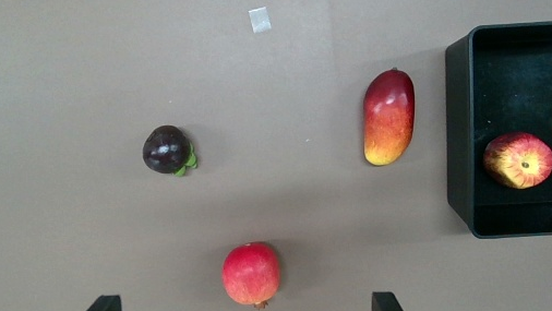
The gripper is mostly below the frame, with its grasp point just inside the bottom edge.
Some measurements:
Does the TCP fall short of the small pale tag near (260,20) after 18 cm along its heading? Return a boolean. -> True
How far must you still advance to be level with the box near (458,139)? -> In the pointing direction, the distance still to close between the jaws and the box near (458,139) is 14.0 in.
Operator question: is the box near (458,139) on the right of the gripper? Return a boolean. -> True
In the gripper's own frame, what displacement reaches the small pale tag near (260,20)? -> Measured from the fingertips in the tool frame, the small pale tag near (260,20) lies 0.4 in left, 7.4 in up and 16.1 in forward.
